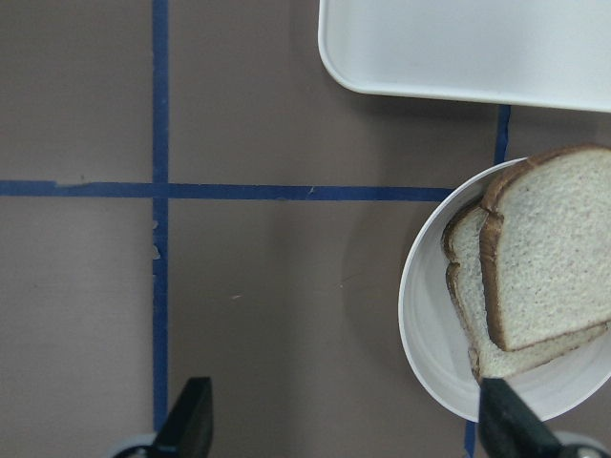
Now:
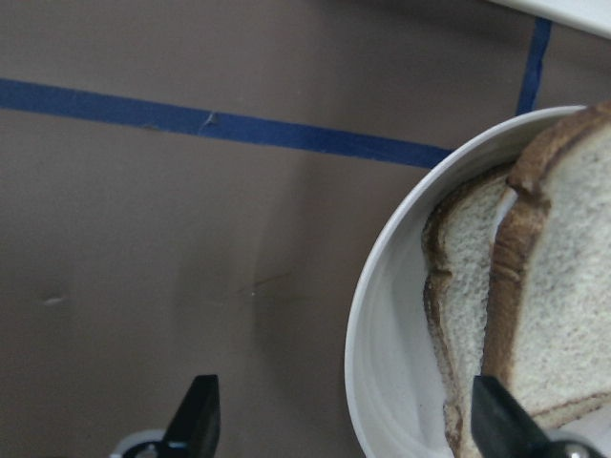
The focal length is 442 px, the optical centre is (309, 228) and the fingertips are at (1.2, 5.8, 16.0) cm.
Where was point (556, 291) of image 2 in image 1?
[519, 266]
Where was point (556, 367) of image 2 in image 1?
[532, 315]
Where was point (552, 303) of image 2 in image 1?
[519, 274]
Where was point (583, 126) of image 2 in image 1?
[516, 173]
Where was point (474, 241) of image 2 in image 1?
[472, 243]
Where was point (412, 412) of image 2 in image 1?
[447, 356]
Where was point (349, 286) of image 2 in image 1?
[397, 278]
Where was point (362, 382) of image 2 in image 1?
[411, 336]
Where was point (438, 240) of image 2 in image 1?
[449, 245]
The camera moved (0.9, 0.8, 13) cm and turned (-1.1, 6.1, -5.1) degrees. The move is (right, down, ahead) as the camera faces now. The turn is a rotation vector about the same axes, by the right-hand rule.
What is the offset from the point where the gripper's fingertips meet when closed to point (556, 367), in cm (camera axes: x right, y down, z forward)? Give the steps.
Same point in image 1: (532, 315)
Lens distortion: small
Without the rotation = (532, 315) rotated by (1.1, -6.1, 5.1) degrees = (467, 319)
Disparity in x = 467 - 556 = -89 px
Pixels from centre = 467 - 309 = 158 px
Depth = (focal length * move right - pixels from centre * move ahead) / disparity = (442 * 0.9 - 158 * 13) / (-89) = (397.8 - 2054) / (-89) = -1656.2 / (-89) = 18.6 cm
Right of the camera = (x - centre x) * depth / focal length = (556 - 309) * 18.6 / 442 = 10.4 cm
Down from the camera = (y - centre y) * depth / focal length = (367 - 228) * 18.6 / 442 = 5.8 cm
From the fingertips = (right, down, depth) - fingertips = (10.4, 5.8, 18.6) - (1.2, 5.8, 16.0) = (9.2, 0.0, 2.6) cm
Between the fingers? no
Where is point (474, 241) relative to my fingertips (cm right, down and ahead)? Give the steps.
Same point in image 1: (472, 243)
Lens distortion: small
Without the rotation = (472, 243) rotated by (1.1, -6.1, 5.1) degrees = (419, 246)
Disparity in x = 419 - 474 = -55 px
Pixels from centre = 419 - 309 = 110 px
Depth = (focal length * move right - pixels from centre * move ahead) / disparity = (442 * 0.9 - 110 * 13) / (-55) = (397.8 - 1430) / (-55) = -1032.2 / (-55) = 18.8 cm
Right of the camera = (x - centre x) * depth / focal length = (474 - 309) * 18.8 / 442 = 7.0 cm
Down from the camera = (y - centre y) * depth / focal length = (241 - 228) * 18.8 / 442 = 0.6 cm
From the fingertips = (right, down, depth) - fingertips = (7.0, 0.6, 18.8) - (1.2, 5.8, 16.0) = (5.8, -5.2, 2.8) cm
Between the fingers? no
